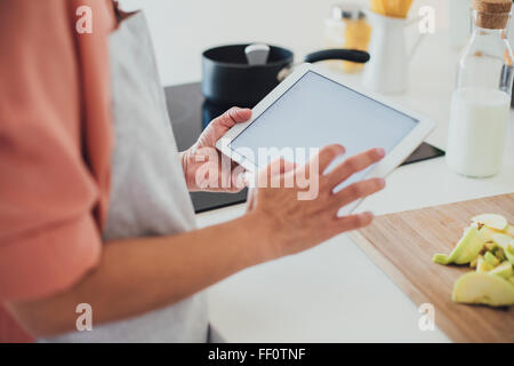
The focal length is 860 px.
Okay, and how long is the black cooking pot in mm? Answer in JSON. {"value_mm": 305}
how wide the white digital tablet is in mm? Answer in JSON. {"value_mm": 188}
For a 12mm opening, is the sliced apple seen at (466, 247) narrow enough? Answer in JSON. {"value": false}
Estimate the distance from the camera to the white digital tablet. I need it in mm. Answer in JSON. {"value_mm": 1127}
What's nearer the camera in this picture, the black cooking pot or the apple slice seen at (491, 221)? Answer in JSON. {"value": "apple slice"}
